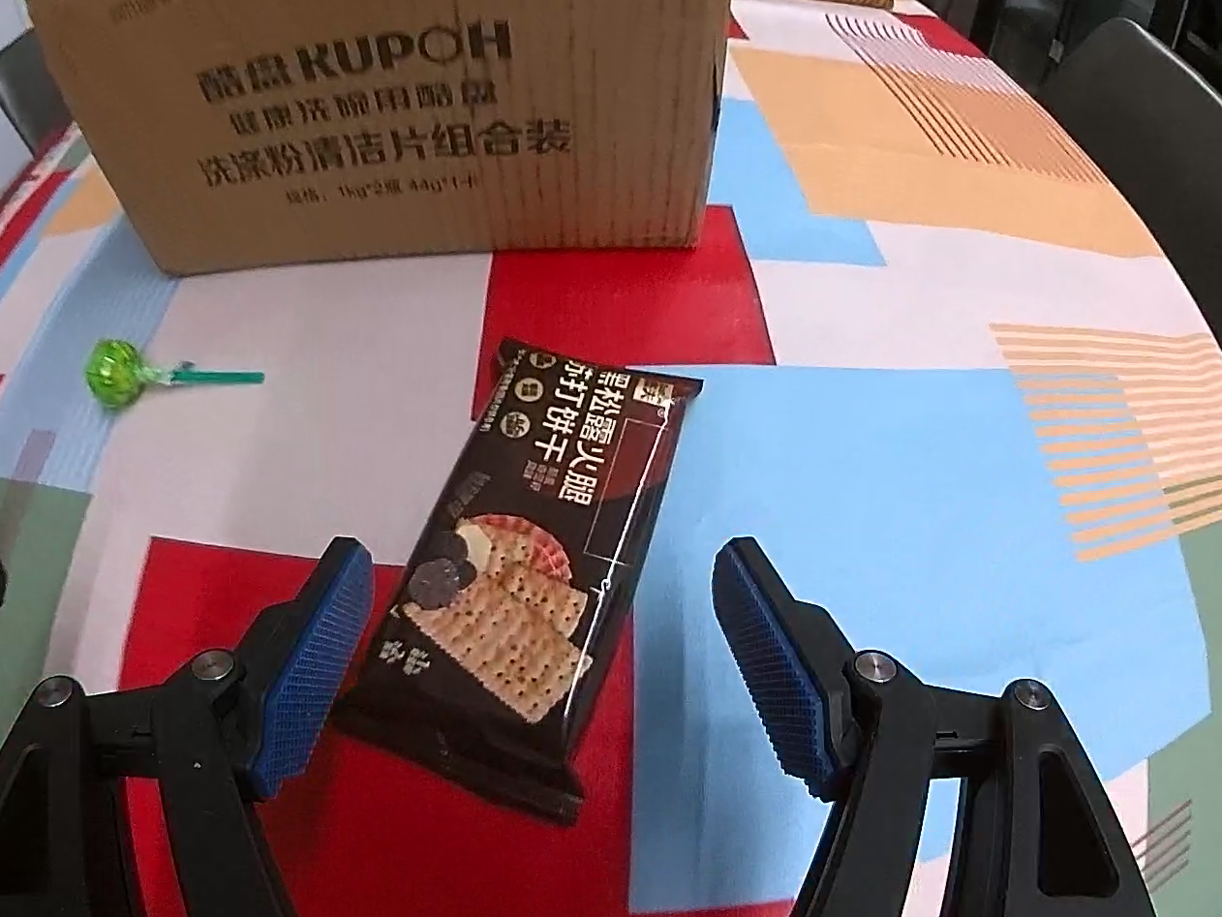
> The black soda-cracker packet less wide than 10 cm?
Yes.
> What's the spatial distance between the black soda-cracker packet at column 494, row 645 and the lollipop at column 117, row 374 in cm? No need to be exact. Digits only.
16
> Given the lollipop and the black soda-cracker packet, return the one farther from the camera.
lollipop
